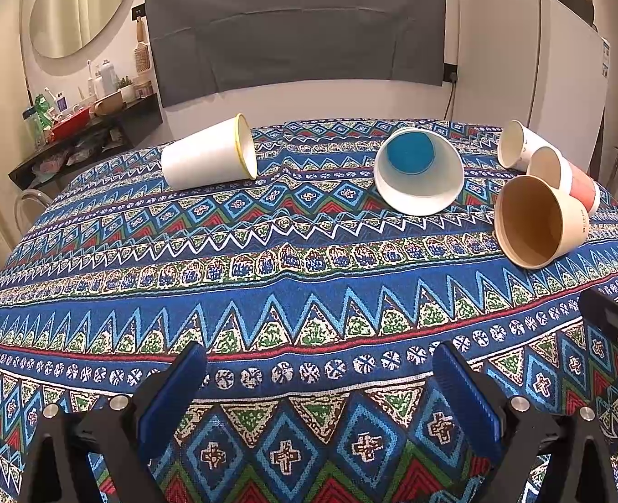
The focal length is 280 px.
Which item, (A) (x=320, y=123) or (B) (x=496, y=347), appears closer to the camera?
(B) (x=496, y=347)

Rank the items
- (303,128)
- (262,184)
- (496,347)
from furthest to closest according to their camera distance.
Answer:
(303,128) → (262,184) → (496,347)

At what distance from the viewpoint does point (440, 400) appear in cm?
11.3

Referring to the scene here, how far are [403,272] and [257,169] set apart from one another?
0.213m

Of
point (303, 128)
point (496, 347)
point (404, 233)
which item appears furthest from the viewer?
point (303, 128)

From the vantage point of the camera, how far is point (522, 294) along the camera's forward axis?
157 mm

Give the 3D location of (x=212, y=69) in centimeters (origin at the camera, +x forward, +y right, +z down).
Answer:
(84.2, -36.2, -68.1)

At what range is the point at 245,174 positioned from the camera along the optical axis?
267 mm

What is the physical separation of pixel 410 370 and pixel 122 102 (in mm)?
1015

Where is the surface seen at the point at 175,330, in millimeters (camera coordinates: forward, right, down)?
(153, -82, 47)

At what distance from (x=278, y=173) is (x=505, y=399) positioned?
277mm

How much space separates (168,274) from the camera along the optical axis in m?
0.189

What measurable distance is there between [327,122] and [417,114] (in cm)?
83.7

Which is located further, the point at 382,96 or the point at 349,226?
the point at 382,96

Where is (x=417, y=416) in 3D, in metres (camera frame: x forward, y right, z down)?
(0.109, 0.051, 0.077)

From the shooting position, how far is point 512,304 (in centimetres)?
15.1

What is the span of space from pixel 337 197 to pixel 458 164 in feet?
0.371

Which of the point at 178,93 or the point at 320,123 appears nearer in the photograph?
the point at 320,123

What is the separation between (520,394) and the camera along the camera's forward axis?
0.106m

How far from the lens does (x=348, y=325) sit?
152 millimetres

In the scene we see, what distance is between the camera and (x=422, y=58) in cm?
88.3

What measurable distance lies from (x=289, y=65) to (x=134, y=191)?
33.34 inches

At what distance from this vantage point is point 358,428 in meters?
0.108
